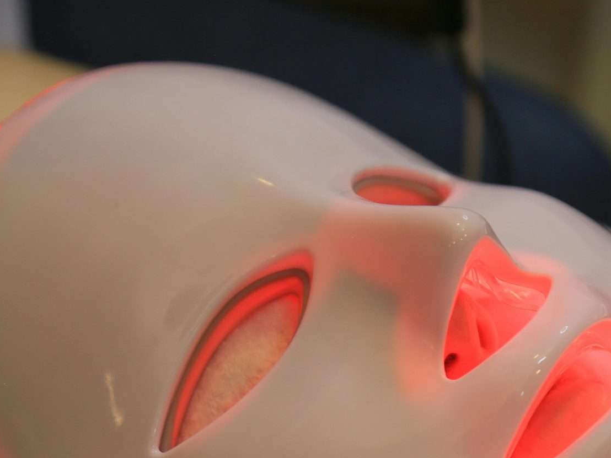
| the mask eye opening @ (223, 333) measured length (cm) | 5.2 |
